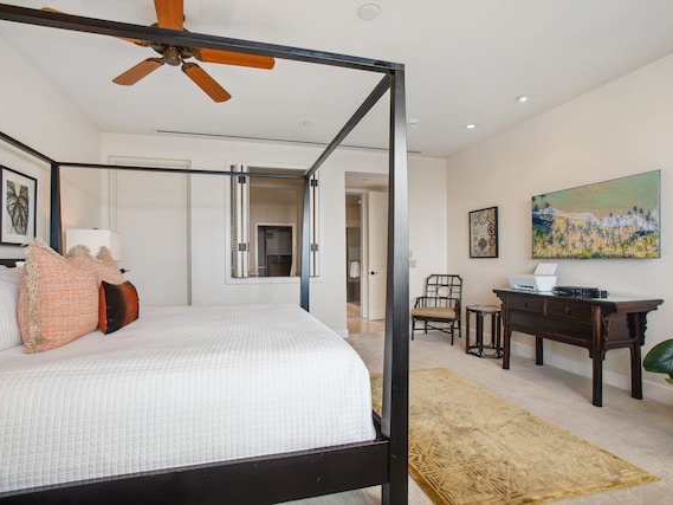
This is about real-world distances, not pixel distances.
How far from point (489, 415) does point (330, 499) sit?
129 centimetres

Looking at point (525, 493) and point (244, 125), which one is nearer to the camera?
point (525, 493)

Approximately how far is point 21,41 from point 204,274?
2.55 metres

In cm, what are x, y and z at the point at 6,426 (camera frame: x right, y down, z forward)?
(-96, 51, 104)

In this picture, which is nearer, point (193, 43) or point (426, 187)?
point (193, 43)

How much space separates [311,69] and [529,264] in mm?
2953

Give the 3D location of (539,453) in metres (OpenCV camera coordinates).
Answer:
(1.10, 1.08, 1.85)

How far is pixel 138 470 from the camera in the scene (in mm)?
1108

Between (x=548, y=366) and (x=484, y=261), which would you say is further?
(x=484, y=261)

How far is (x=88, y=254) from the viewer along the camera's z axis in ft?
6.84

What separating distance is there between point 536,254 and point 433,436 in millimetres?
2427

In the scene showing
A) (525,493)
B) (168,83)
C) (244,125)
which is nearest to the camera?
(525,493)

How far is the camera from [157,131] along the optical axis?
4057 millimetres

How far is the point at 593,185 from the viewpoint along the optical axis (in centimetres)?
300

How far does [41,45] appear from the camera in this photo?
2443 mm

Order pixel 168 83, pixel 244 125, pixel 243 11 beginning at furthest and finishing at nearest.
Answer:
pixel 244 125
pixel 168 83
pixel 243 11

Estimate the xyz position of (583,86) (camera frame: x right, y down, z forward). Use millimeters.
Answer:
(2140, -1431, 2953)

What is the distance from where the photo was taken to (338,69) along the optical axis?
8.82ft

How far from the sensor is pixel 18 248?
100 inches

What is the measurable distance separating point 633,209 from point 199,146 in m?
4.44

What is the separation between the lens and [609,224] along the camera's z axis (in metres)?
2.87

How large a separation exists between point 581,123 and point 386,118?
1815 mm

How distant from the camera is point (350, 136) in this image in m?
4.27
